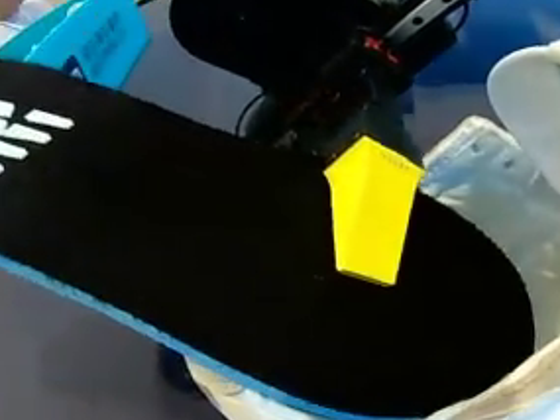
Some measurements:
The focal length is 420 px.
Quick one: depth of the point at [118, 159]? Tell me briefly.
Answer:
9.7 centimetres.
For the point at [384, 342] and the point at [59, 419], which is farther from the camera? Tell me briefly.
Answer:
The point at [59, 419].
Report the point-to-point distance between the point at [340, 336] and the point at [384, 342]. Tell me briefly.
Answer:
It comes to 1.4 centimetres.
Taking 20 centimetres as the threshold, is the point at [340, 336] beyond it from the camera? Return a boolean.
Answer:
false
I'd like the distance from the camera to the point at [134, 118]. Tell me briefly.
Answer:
Approximately 10.4 centimetres.
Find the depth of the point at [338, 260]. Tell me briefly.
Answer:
Roughly 11.1 centimetres.
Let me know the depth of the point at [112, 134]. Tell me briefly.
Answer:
About 10.0 centimetres.
